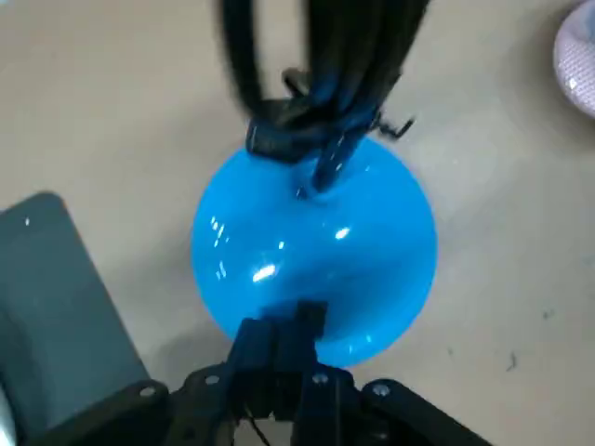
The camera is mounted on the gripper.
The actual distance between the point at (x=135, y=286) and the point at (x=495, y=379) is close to 0.22 m.
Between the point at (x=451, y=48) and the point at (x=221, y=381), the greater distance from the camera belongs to the point at (x=451, y=48).
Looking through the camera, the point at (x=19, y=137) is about 0.22 m away.
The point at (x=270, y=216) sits 0.20 m from the camera.
